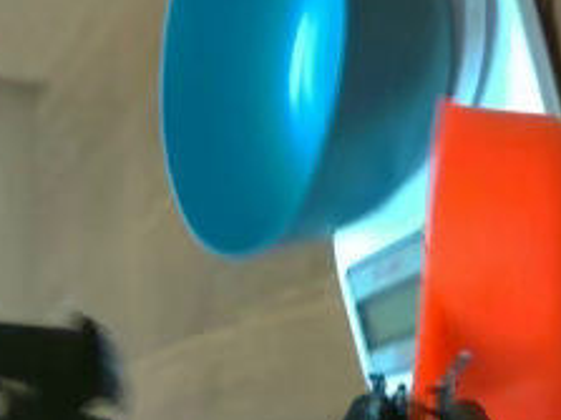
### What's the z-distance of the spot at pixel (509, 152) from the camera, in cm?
11.7 centimetres.

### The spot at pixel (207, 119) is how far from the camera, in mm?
404 millimetres.

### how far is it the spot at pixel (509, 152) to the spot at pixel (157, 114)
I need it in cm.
61.1 centimetres.

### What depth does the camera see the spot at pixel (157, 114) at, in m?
0.710 metres.

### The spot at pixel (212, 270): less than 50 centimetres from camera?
No.

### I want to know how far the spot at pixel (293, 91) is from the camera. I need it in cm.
40.8 centimetres.

